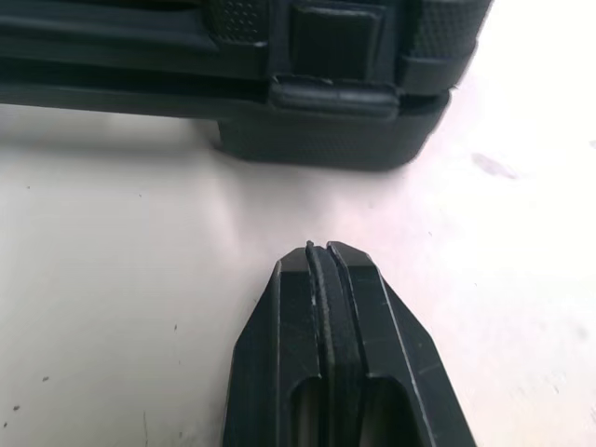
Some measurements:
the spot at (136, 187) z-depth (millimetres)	111
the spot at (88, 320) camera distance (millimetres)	92
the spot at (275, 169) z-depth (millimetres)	119
